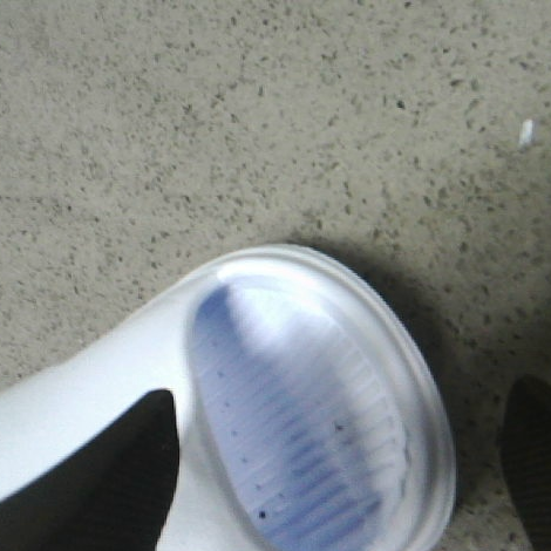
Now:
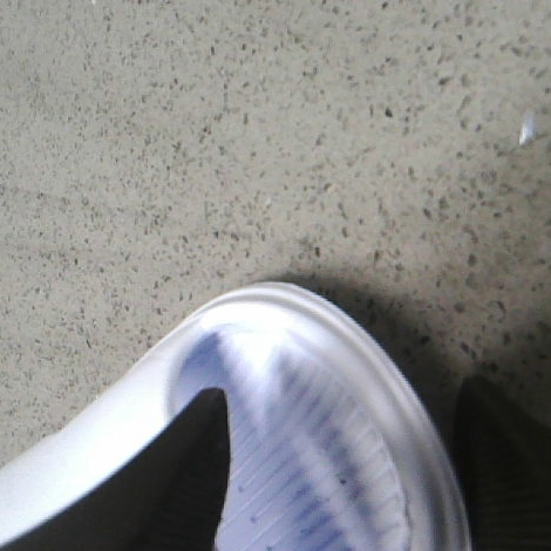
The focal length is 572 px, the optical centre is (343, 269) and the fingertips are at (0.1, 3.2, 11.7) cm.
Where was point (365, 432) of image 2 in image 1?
[368, 383]
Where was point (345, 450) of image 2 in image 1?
[345, 399]
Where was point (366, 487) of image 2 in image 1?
[362, 432]
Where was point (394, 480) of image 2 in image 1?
[393, 425]
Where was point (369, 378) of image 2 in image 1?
[379, 336]
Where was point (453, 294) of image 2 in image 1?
[442, 276]
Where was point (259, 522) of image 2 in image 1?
[250, 462]
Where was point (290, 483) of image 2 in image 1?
[285, 428]
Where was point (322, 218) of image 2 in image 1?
[328, 194]
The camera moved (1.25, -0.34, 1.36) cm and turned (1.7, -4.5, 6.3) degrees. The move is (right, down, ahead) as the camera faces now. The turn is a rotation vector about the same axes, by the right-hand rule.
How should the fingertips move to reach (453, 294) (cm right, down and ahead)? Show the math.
Match in image 1: (442, 276)
Lens distortion: small
Corrected for the turn = (442, 276) rotated by (-1.7, 4.5, -6.3) degrees = (490, 280)
Shift in x = 490 − 453 = 37 px
Pixels from centre = 490 − 343 = 147 px
Depth = (focal length × move right − pixels from centre × move ahead) / shift = (572 × 1.25 − 147 × 1.36) / 37 = (715 − 199.92) / 37 = 515.08 / 37 = 13.9 cm
Right of the camera = (x − centre x) × depth / focal length = (453 − 343) × 13.9 / 572 = 2.7 cm
Down from the camera = (y − centre y) × depth / focal length = (294 − 269) × 13.9 / 572 = 0.6 cm
From the fingertips = (right, down, depth) − fingertips = (2.7, 0.6, 13.9) − (0.1, 3.2, 11.7) = (2.6, -2.6, 2.2) cm
Would the fingertips close on that exact spot? no
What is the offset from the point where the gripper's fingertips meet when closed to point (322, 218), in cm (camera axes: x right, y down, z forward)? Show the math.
Match in image 1: (328, 194)
Lens distortion: small
Corrected for the turn = (328, 194) rotated by (-1.7, 4.5, -6.3) degrees = (366, 211)
Shift in x = 366 − 322 = 44 px
Pixels from centre = 366 − 343 = 23 px
Depth = (focal length × move right − pixels from centre × move ahead) / shift = (572 × 1.25 − 23 × 1.36) / 44 = (715 − 31.28) / 44 = 683.72 / 44 = 15.5 cm
Right of the camera = (x − centre x) × depth / focal length = (322 − 343) × 15.5 / 572 = -0.6 cm
Down from the camera = (y − centre y) × depth / focal length = (218 − 269) × 15.5 / 572 = -1.4 cm
From the fingertips = (right, down, depth) − fingertips = (-0.6, -1.4, 15.5) − (0.1, 3.2, 11.7) = (-0.7, -4.6, 3.8) cm
Would the fingertips close on that exact spot? no
